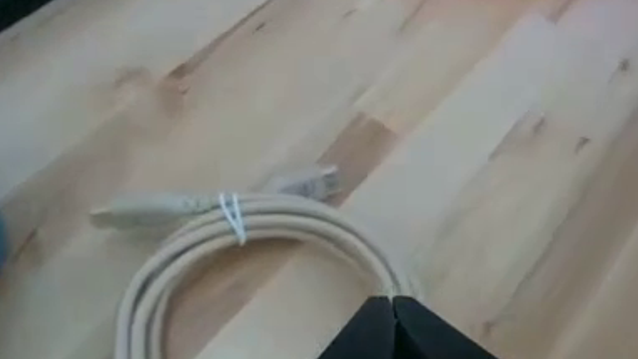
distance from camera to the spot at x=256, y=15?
About 14.1 inches

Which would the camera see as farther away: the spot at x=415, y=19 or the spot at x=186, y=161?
The spot at x=415, y=19

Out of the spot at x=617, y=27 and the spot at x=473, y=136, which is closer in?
The spot at x=473, y=136

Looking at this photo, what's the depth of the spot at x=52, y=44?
About 13.2 inches

